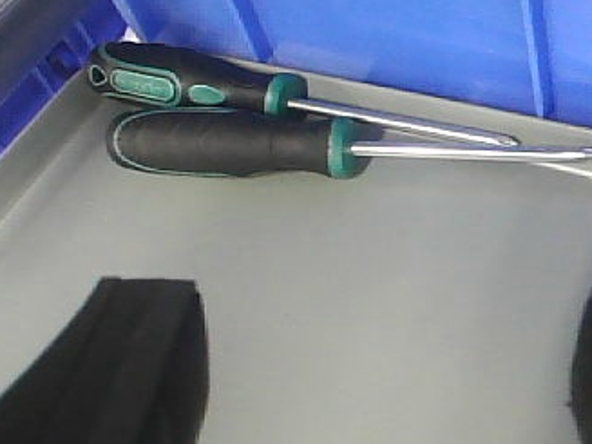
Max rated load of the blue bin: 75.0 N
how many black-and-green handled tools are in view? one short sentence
There are two black-and-green handled tools.
Can you tell me whether the surface at 426,66 or the grey tray @ 542,323 is closer to the camera?
The grey tray @ 542,323
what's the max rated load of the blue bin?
75.0 N
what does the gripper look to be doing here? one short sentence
It seems to be getting ready to pick up a screwdriver from the bin.
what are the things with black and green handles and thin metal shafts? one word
Screwdrivers
From where this photo was taken, how far away is the surface at 85,281?
0.372 meters
